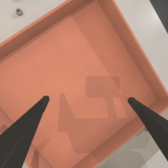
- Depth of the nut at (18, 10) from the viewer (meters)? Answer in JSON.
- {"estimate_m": 0.149}
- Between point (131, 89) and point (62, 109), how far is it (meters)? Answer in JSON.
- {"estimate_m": 0.154}
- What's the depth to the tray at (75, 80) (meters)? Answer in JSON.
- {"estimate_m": 0.175}
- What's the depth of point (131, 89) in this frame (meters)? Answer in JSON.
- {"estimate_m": 0.200}
